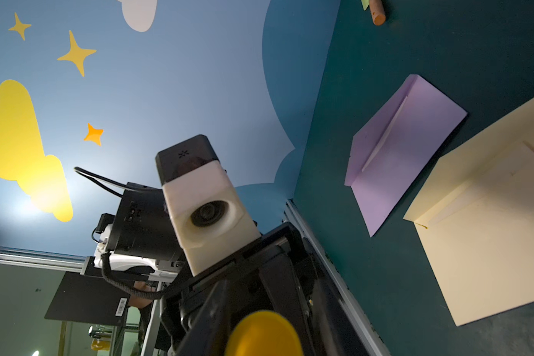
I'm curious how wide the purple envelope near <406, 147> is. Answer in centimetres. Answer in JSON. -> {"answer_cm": 11.0}
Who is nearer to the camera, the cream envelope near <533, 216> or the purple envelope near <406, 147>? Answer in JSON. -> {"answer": "cream envelope"}
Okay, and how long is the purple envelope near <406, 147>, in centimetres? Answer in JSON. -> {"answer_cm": 20.7}
